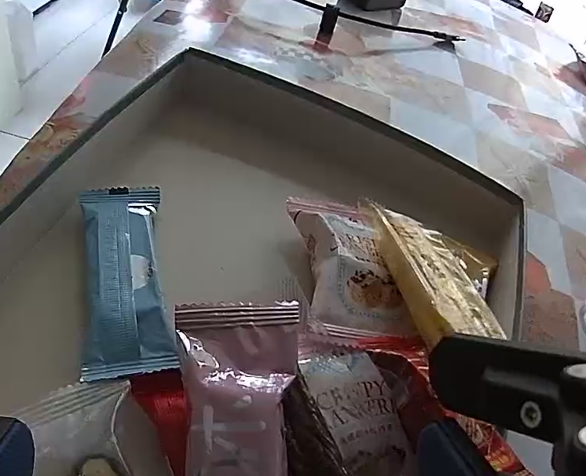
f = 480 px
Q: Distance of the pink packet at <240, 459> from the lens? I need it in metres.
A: The camera is separated from the pink packet at <240, 459> by 0.122 metres.
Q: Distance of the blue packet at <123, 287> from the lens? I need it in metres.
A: The camera is separated from the blue packet at <123, 287> by 0.169 metres.
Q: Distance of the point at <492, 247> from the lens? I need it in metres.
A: The camera is separated from the point at <492, 247> by 0.248 metres.
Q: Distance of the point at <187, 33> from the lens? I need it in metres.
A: The camera is separated from the point at <187, 33> by 0.330 metres.
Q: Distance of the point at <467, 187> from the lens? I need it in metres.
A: The camera is separated from the point at <467, 187> by 0.248 metres.
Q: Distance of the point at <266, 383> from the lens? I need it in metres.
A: The camera is separated from the point at <266, 383> by 0.136 metres.
